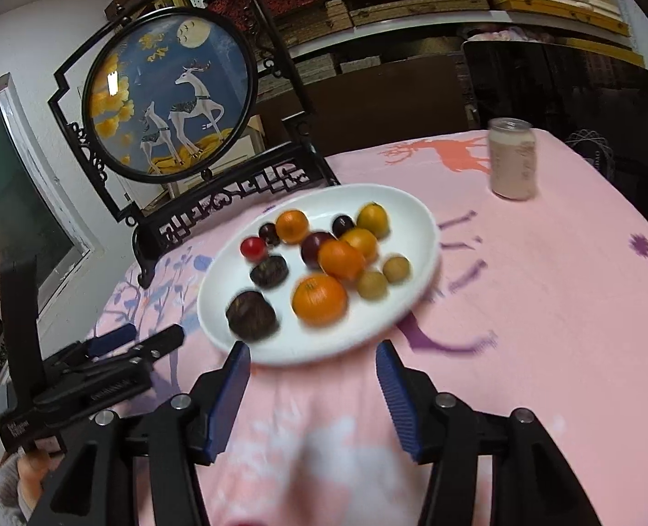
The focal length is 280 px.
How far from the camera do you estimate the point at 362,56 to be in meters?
0.898

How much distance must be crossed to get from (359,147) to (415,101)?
302mm

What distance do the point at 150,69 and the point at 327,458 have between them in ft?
1.753

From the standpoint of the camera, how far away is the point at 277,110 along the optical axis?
41.34 inches

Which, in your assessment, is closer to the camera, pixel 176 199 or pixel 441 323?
pixel 441 323

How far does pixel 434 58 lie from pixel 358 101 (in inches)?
13.91

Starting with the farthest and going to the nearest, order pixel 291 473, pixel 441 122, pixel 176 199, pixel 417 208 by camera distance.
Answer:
1. pixel 441 122
2. pixel 176 199
3. pixel 417 208
4. pixel 291 473

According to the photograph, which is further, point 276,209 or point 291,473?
point 276,209

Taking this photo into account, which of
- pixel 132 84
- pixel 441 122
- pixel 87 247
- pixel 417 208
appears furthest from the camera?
pixel 87 247

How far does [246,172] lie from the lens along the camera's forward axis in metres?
0.437

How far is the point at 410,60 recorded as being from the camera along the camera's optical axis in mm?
790

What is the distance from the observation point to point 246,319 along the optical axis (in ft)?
0.736

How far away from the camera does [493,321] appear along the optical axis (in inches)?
7.32

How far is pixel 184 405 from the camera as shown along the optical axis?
0.071 metres

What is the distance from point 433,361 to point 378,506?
0.108 m

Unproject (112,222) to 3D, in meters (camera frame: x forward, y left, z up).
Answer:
(1.080, 1.026, 0.211)

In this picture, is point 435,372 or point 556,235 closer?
point 435,372

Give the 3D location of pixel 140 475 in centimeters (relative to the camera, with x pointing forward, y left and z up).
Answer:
(16.4, 17.2, -19.8)

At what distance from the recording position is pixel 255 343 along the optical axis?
0.242 meters

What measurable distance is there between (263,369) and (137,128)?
0.418 m

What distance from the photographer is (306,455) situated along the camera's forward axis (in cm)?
15.9

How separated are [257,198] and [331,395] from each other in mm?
393

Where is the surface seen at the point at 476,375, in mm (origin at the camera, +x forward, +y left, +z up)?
(162, -106, -76)
